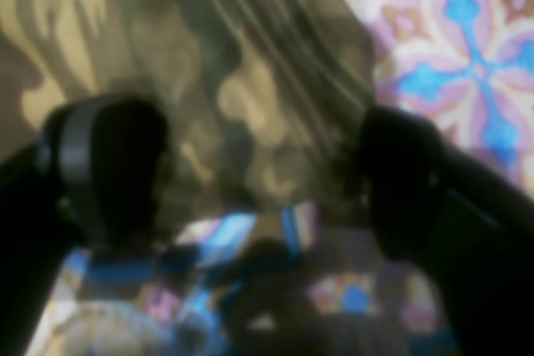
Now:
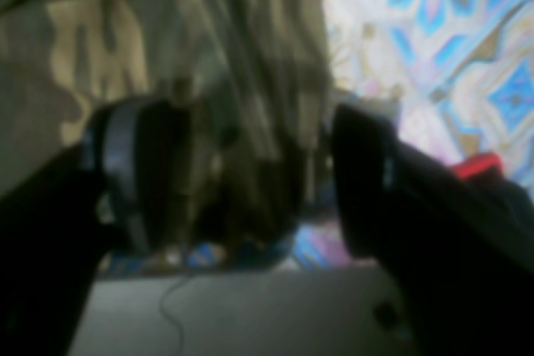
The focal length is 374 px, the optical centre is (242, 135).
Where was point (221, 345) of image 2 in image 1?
out of view
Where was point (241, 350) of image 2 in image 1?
out of view
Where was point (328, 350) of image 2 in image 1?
out of view
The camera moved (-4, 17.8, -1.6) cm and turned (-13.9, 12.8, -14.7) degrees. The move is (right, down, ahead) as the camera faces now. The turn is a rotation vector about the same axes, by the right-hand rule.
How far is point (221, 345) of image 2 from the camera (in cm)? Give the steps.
Match in image 1: out of view, so can't triangulate
Depth ~ 19.6 cm
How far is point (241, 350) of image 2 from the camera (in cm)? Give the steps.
Match in image 1: out of view, so can't triangulate
Depth ~ 19.9 cm
